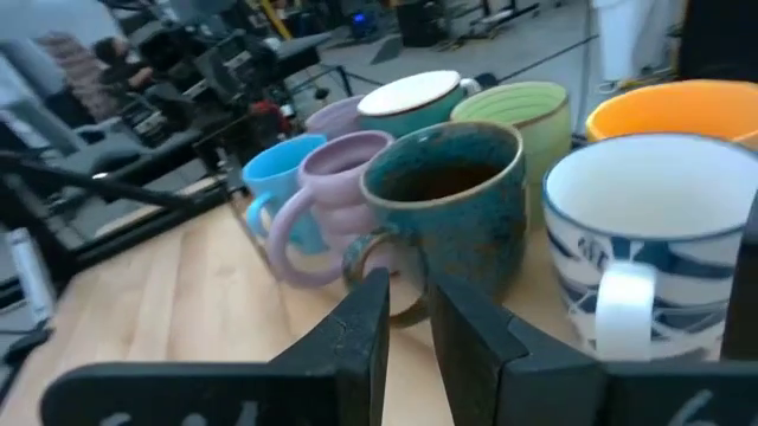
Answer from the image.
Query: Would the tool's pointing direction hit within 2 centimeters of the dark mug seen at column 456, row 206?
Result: no
